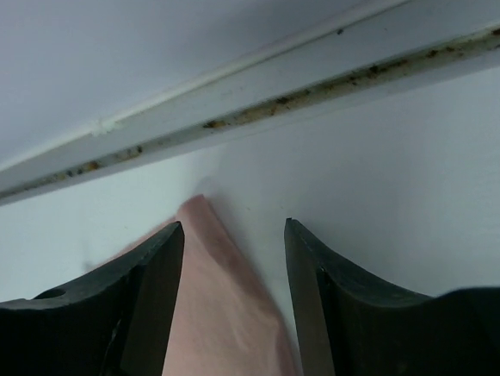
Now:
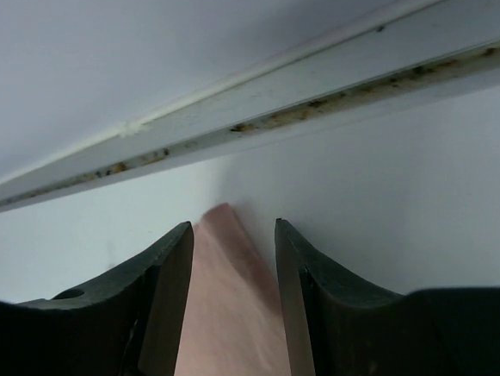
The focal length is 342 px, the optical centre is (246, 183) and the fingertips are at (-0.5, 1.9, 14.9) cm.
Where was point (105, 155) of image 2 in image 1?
[76, 154]
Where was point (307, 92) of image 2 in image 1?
[275, 90]
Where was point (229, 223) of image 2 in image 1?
[204, 213]
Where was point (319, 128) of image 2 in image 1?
[288, 122]
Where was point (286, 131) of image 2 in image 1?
[256, 126]
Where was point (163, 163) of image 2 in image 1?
[136, 160]
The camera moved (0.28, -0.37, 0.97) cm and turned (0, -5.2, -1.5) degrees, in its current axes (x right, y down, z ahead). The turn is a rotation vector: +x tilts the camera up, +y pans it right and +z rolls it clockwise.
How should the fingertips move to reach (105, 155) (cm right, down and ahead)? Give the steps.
In image 1: (76, 154)
Lens distortion: small
Corrected for the turn = (76, 154) rotated by (0, 5.2, 1.5) degrees = (114, 151)
Disparity in x = 114 - 105 = 9 px, too small to triangulate
Depth ≈ 25.6 cm
Right of the camera = (x - centre x) * depth / focal length = (105 - 246) * 25.6 / 342 = -10.6 cm
Down from the camera = (y - centre y) * depth / focal length = (155 - 183) * 25.6 / 342 = -2.1 cm
From the fingertips = (right, down, depth) - fingertips = (-10.6, -2.1, 25.6) - (-0.5, 1.9, 14.9) = (-10.1, -4.0, 10.7) cm
Would the fingertips close on that exact spot? no
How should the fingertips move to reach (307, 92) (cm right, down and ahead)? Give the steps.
In image 1: (275, 90)
Lens distortion: small
Corrected for the turn = (275, 90) rotated by (0, 5.2, 1.5) degrees = (309, 90)
Disparity in x = 309 - 307 = 2 px, too small to triangulate
Depth ≈ 14.6 cm
Right of the camera = (x - centre x) * depth / focal length = (307 - 246) * 14.6 / 342 = 2.6 cm
Down from the camera = (y - centre y) * depth / focal length = (92 - 183) * 14.6 / 342 = -3.9 cm
From the fingertips = (right, down, depth) - fingertips = (2.6, -3.9, 14.6) - (-0.5, 1.9, 14.9) = (3.1, -5.8, -0.3) cm
Would the fingertips close on that exact spot? no
